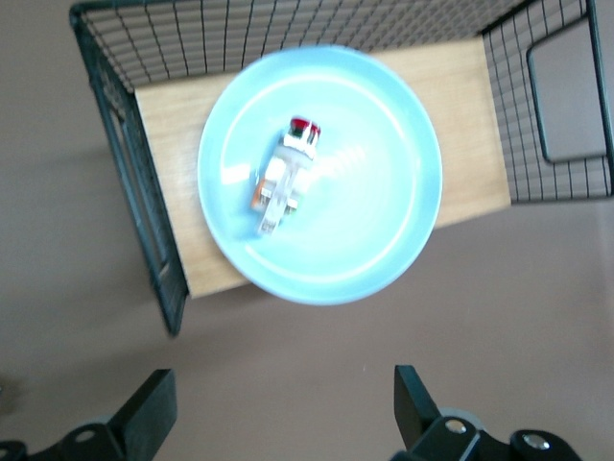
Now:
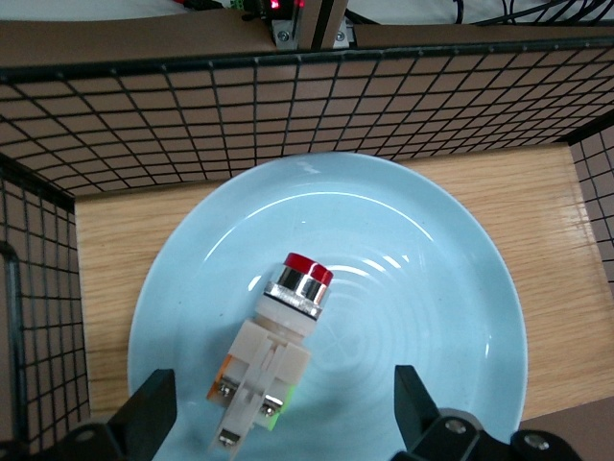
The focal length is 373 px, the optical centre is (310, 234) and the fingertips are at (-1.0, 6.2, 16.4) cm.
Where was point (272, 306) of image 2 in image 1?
[286, 150]
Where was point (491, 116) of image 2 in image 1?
[424, 18]
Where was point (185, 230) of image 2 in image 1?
[222, 104]
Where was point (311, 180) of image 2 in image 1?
[302, 67]
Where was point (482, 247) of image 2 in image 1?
[415, 110]
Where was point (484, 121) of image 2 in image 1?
[420, 22]
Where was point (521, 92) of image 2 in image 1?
[442, 0]
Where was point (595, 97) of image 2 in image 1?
[493, 2]
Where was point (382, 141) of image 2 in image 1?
[349, 38]
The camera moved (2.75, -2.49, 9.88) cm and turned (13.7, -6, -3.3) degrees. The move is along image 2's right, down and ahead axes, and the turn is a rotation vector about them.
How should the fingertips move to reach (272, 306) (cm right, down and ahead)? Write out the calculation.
Same point in image 1: (286, 150)
Lens distortion: small
Without the rotation = (286, 150) rotated by (-13.7, 6, 3.3) degrees = (328, 241)
Shift in y = 241 - 306 = -65 px
Pixels from centre = 241 - 234 = 7 px
Depth = (focal length * move down - pixels from centre * move ahead) / shift = (373 * (-2.49) - 7 * 9.88) / (-65) = (-928.77 - 69.16) / (-65) = -997.93 / (-65) = 15.4 cm
Right of the camera = (x - centre x) * depth / focal length = (272 - 310) * 15.4 / 373 = -1.6 cm
Down from the camera = (y - centre y) * depth / focal length = (306 - 234) * 15.4 / 373 = 3.0 cm
From the fingertips = (right, down, depth) - fingertips = (-1.6, 3.0, 15.4) - (-1.0, 6.2, 16.4) = (-0.6, -3.2, -1.0) cm
Between the fingers? no
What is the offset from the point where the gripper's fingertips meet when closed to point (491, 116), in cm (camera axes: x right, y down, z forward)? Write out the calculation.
Same point in image 1: (424, 18)
Lens distortion: small
Without the rotation = (424, 18) rotated by (-13.7, 6, 3.3) degrees = (464, 126)
Shift in x = 464 - 491 = -27 px
Pixels from centre = 464 - 310 = 154 px
Depth = (focal length * move right - pixels from centre * move ahead) / shift = (373 * 2.75 - 154 * 9.88) / (-27) = (1025.75 - 1521.52) / (-27) = -495.77 / (-27) = 18.4 cm
Right of the camera = (x - centre x) * depth / focal length = (491 - 310) * 18.4 / 373 = 8.9 cm
Down from the camera = (y - centre y) * depth / focal length = (116 - 234) * 18.4 / 373 = -5.8 cm
From the fingertips = (right, down, depth) - fingertips = (8.9, -5.8, 18.4) - (-1.0, 6.2, 16.4) = (9.9, -12.0, 2.0) cm
Between the fingers? no
